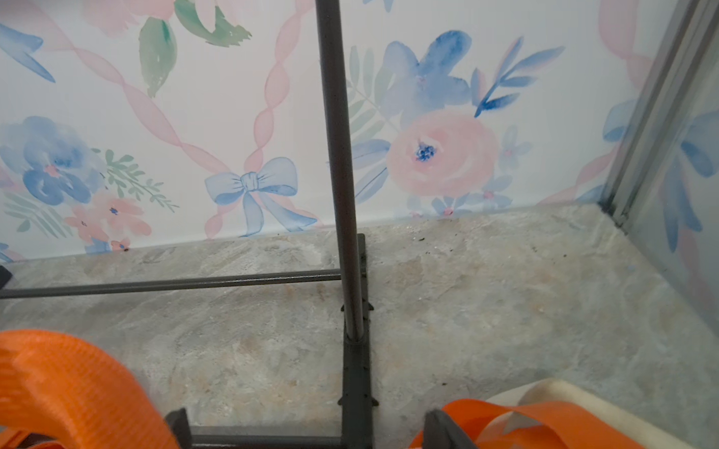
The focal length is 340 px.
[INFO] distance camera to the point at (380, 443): 29.9 centimeters
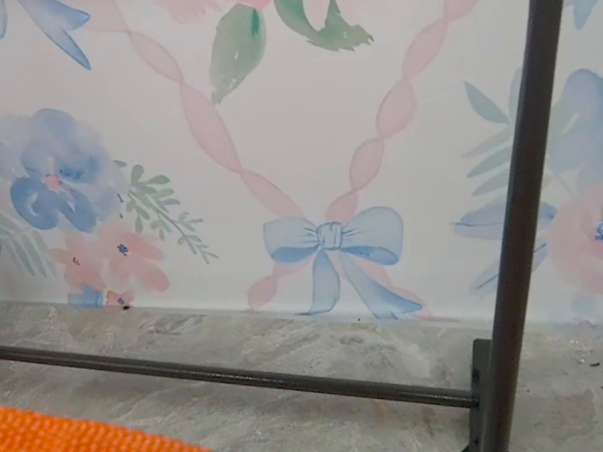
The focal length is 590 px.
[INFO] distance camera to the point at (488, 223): 54.5 centimeters
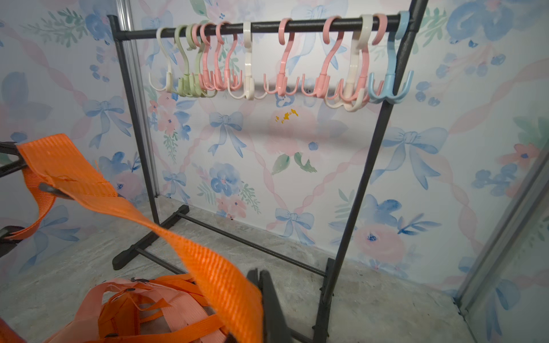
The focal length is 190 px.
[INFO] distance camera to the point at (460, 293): 54.2 centimeters
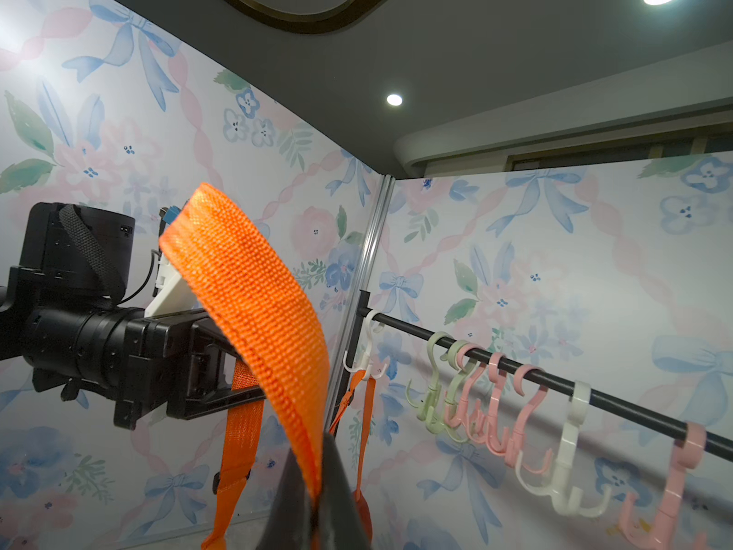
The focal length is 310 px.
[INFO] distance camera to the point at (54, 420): 49.3 centimeters
